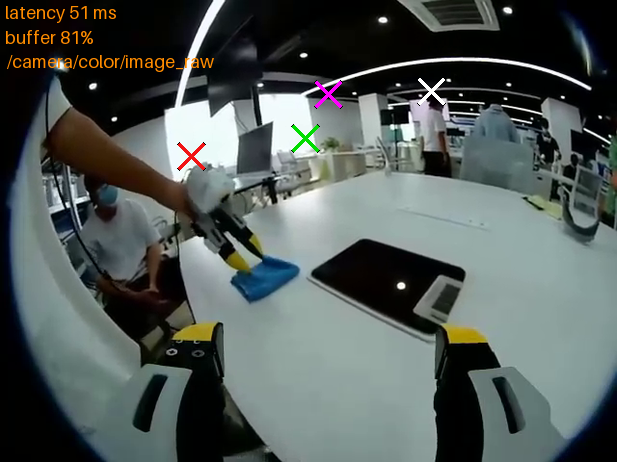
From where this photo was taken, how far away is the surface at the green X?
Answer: Approximately 5.00 m.
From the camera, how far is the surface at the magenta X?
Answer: Around 5.04 m.
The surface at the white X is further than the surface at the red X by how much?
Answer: 0.94 m, approximately.
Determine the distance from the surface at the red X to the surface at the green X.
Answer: About 2.97 m, straight-line.
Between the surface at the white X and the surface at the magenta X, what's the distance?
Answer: 3.23 m or so.
